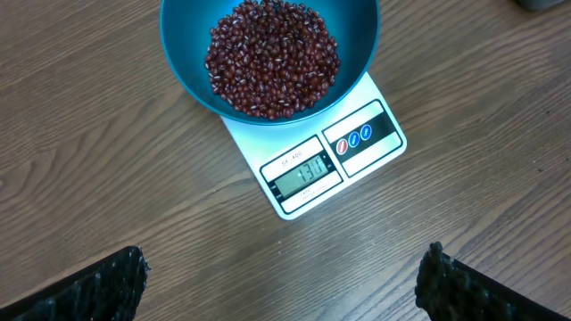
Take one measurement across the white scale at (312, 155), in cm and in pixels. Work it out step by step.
True size ~ 15.1 cm
Opposite edges: (253, 171), (382, 97)
Size in pixels = sqrt((382 - 253)**2 + (171 - 97)**2) = 149 px
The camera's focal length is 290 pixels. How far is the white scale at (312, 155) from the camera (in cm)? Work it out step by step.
Distance = focal length * true size / size in pixels = 290 * 15.1 / 149 = 29.4 cm
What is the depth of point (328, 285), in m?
0.30
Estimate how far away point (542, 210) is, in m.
0.31
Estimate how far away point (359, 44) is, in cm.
24.6
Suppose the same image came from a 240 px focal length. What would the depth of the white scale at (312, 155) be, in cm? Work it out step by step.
Distance = focal length * true size / size in pixels = 240 * 15.1 / 149 = 24.3 cm
